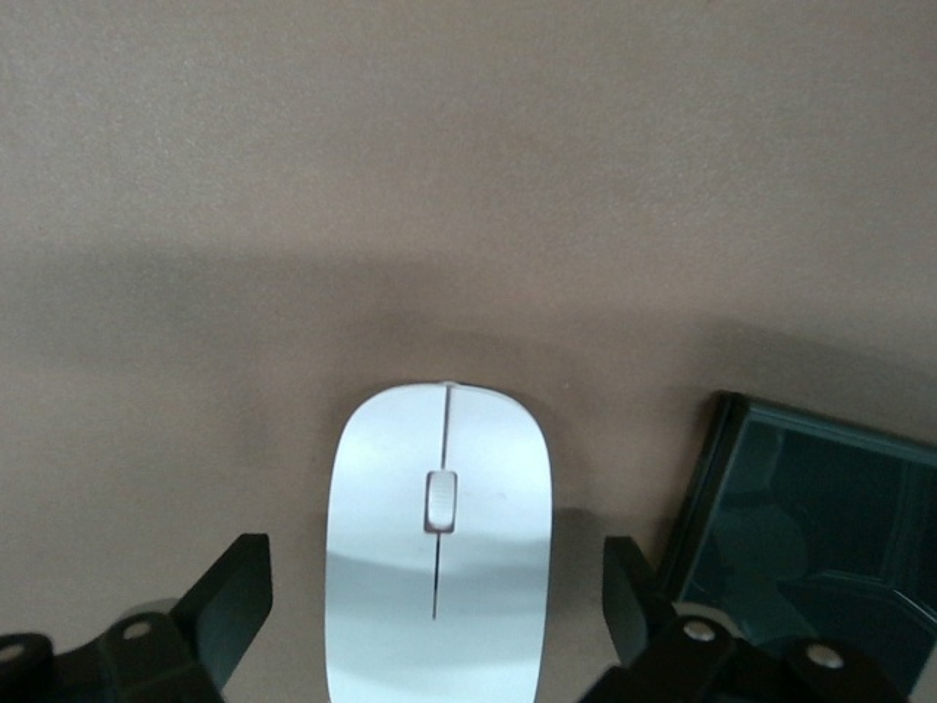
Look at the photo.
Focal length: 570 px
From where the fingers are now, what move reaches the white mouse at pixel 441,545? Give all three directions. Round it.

Right 0 inches, up 1 inch, back 1 inch.

